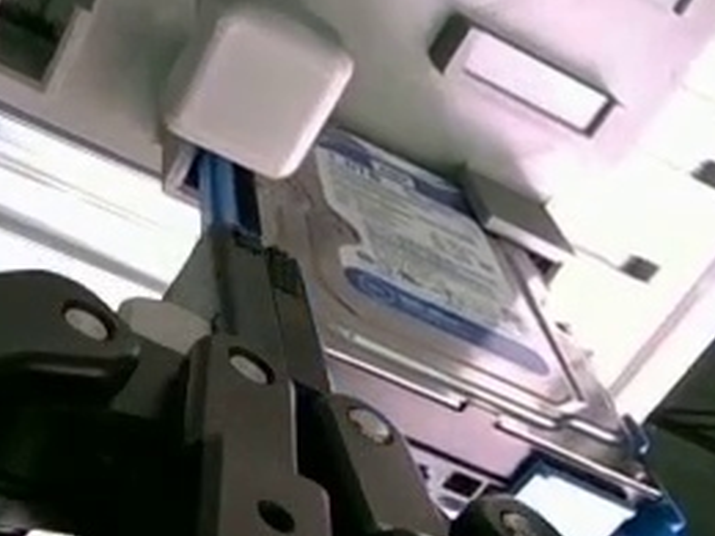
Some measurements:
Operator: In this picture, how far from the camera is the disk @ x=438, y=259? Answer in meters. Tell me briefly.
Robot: Looking through the camera, the disk @ x=438, y=259 is about 0.301 meters away.
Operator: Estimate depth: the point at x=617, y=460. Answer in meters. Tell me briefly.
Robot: The z-distance from the camera to the point at x=617, y=460 is 0.259 meters.
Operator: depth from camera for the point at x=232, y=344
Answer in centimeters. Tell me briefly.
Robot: Relative to the camera, the point at x=232, y=344 sits at a depth of 12.5 centimeters.
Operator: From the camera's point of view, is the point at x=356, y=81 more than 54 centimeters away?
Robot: No
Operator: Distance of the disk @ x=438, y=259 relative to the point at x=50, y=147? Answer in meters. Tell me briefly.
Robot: The straight-line distance between the point at x=50, y=147 and the disk @ x=438, y=259 is 0.141 meters.
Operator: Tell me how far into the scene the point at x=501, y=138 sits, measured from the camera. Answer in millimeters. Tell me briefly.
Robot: Along the camera's viewing axis, the point at x=501, y=138 is 374 millimeters out.
